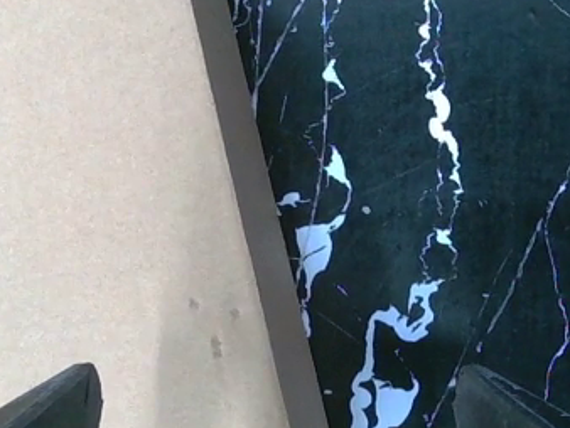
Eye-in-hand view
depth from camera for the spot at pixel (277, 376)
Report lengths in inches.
Roughly 6.8 inches from the viewpoint.
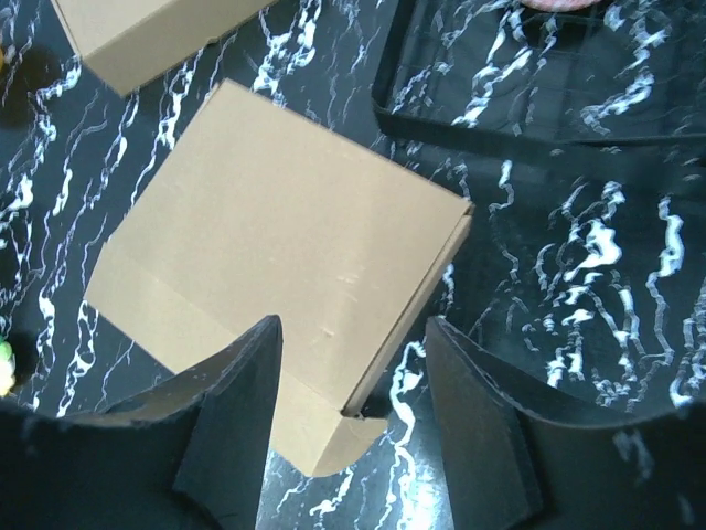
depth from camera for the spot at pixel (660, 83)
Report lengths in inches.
Roughly 14.9 inches from the viewpoint.
